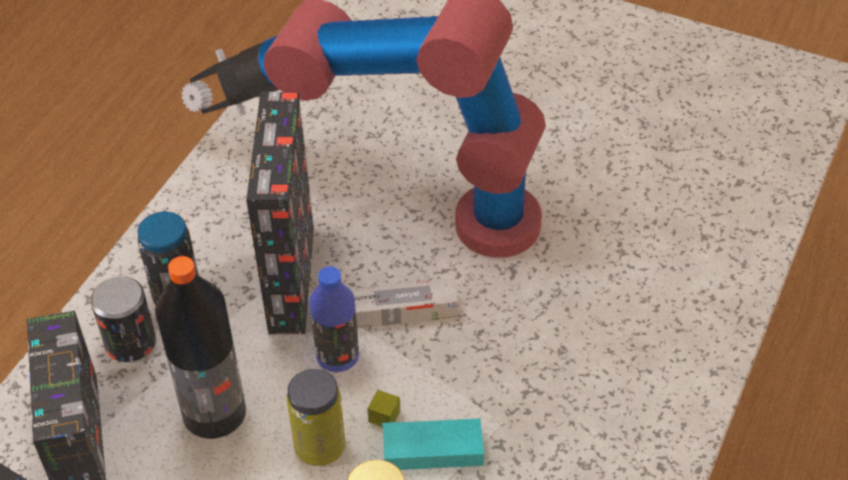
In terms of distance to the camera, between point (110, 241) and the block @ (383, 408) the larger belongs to point (110, 241).
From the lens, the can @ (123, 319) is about 186 cm away.
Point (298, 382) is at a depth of 175 cm.
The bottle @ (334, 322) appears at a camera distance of 184 cm.
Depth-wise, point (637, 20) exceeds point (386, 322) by 45 cm.
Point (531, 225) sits 206 cm from the camera.
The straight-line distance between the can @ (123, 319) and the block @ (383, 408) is 38 cm.
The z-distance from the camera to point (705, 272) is 204 cm.
